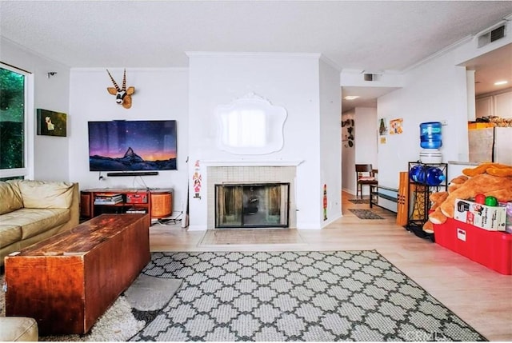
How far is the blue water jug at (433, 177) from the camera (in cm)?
370.9
